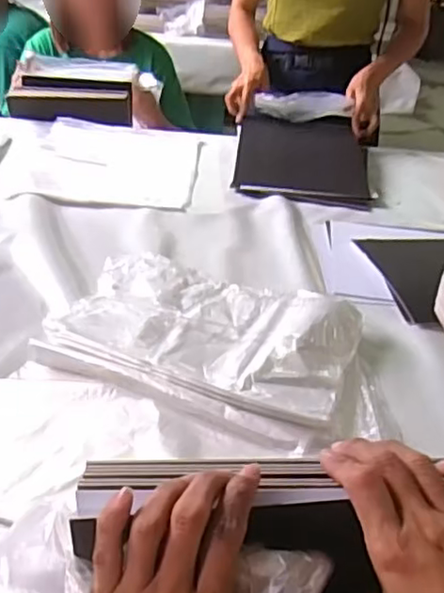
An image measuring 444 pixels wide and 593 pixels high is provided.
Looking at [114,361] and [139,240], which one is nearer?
[114,361]

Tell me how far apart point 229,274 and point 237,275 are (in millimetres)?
12

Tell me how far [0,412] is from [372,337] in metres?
0.440

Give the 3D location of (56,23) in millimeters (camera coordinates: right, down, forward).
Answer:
(-402, -660, 1599)

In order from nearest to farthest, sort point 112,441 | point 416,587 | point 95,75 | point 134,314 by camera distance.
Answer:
point 416,587 < point 112,441 < point 134,314 < point 95,75

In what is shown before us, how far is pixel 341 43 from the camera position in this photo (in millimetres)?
1375

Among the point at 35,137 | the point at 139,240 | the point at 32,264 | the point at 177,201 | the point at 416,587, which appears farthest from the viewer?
the point at 35,137

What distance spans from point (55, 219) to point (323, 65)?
71.5 cm

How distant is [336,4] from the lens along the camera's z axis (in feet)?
4.403

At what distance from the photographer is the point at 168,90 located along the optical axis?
66.10 inches

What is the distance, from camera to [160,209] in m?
1.054

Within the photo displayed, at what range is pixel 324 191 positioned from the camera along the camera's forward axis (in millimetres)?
1146

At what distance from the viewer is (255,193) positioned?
1125 millimetres

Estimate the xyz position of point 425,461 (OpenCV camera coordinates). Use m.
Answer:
(0.109, 0.088, 0.330)

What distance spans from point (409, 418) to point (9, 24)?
1685mm

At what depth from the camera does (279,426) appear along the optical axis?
0.606m

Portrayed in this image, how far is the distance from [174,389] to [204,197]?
0.548 metres

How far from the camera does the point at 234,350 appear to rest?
27.36 inches

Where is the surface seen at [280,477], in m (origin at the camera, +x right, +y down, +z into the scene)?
(0.033, 0.102, 0.346)

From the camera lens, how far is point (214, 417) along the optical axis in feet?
2.011

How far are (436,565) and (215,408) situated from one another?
0.347 meters

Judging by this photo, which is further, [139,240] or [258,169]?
[258,169]

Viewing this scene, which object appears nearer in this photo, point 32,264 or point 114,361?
point 114,361
